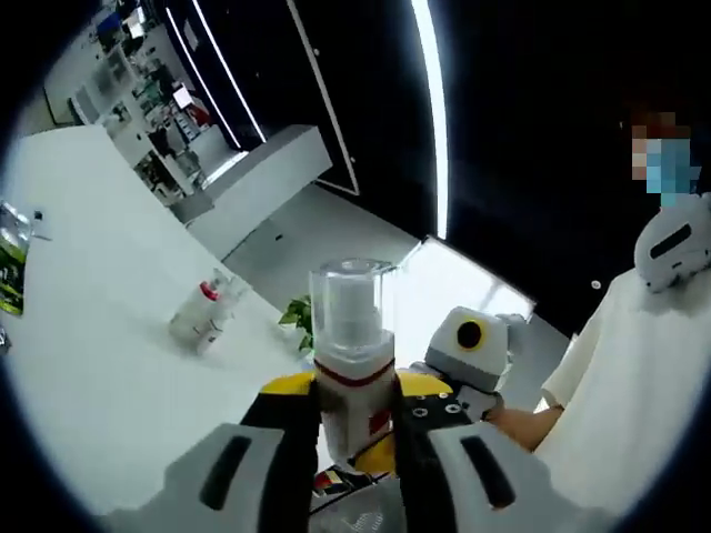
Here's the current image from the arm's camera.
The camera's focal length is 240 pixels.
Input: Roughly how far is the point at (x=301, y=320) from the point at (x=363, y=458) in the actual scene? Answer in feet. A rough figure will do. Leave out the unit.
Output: 4
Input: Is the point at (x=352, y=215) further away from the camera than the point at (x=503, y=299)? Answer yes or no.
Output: yes
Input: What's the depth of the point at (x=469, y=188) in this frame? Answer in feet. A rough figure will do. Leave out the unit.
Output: 7
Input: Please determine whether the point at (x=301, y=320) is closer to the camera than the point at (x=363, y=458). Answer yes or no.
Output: no
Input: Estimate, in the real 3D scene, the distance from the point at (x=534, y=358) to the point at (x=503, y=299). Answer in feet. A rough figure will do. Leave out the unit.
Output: 3
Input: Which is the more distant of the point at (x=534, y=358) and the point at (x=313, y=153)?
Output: point at (x=313, y=153)
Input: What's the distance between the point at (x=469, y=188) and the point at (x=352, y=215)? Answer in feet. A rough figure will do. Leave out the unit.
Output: 6
